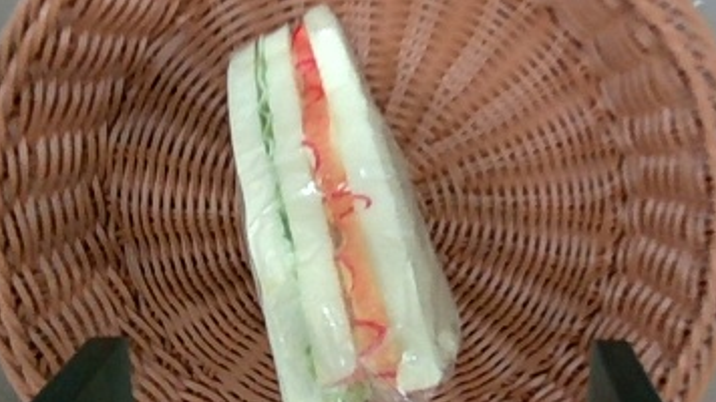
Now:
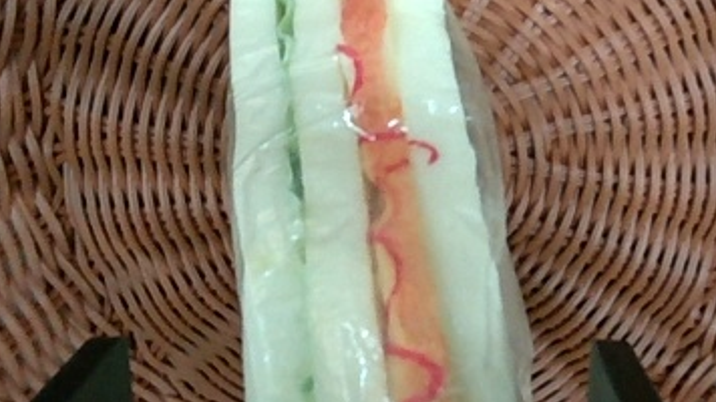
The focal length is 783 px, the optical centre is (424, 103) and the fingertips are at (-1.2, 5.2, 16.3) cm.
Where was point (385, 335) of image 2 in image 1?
[350, 314]
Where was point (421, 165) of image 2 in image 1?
[361, 210]
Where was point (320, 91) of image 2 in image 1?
[295, 172]
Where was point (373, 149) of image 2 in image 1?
[331, 204]
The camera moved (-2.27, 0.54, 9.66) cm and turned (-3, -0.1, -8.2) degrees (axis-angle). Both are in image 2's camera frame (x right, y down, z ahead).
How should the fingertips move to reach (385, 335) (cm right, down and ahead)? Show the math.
Match in image 1: (350, 314)
Lens distortion: small
Corrected for the turn = (350, 314) rotated by (3, 0.1, 8.2) degrees = (326, 258)
Shift in y = 258 − 335 = -77 px
Pixels from centre = 258 − 103 = 155 px
Depth = (focal length × move down − pixels from centre × move ahead) / shift = (783 × 0.54 − 155 × 9.66) / (-77) = (422.82 − 1497.3) / (-77) = -1074.48 / (-77) = 14.0 cm
Right of the camera = (x − centre x) × depth / focal length = (385 − 424) × 14.0 / 783 = -0.7 cm
Down from the camera = (y − centre y) × depth / focal length = (335 − 103) × 14.0 / 783 = 4.1 cm
Offset = (right, down, depth) − fingertips = (-0.7, 4.1, 14.0) − (-1.2, 5.2, 16.3) = (0.5, -1.1, -2.3) cm
Between the fingers? maybe
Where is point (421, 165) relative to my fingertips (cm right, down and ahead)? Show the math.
Match in image 1: (361, 210)
Lens distortion: small
Corrected for the turn = (361, 210) rotated by (3, 0.1, 8.2) degrees = (351, 159)
Shift in x = 351 − 421 = -70 px
Pixels from centre = 351 − 424 = -73 px
Depth = (focal length × move right − pixels from centre × move ahead) / shift = (783 × (-2.27) − (-73) × 9.66) / (-70) = (-1777.41 − (-705.18)) / (-70) = -1072.23 / (-70) = 15.3 cm
Right of the camera = (x − centre x) × depth / focal length = (421 − 424) × 15.3 / 783 = -0.1 cm
Down from the camera = (y − centre y) × depth / focal length = (165 − 103) × 15.3 / 783 = 1.2 cm
Offset = (right, down, depth) − fingertips = (-0.1, 1.2, 15.3) − (-1.2, 5.2, 16.3) = (1.1, -4.0, -1.0) cm
Between the fingers? no
